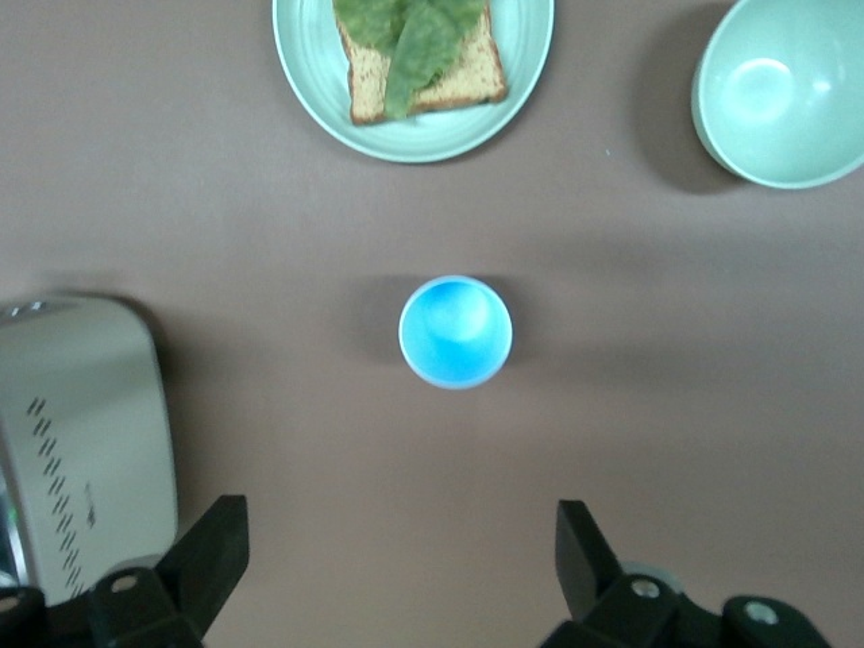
Operator: How much do the fingers need to go left or right to get in line with the cup @ (454, 323)? A rough figure will do. Tell me briefly.
Robot: I'd say 1 inch right.
Operator: Robot self-check: advance 20 inches in gripper direction; still short of the cup @ (454, 323)?
Robot: no
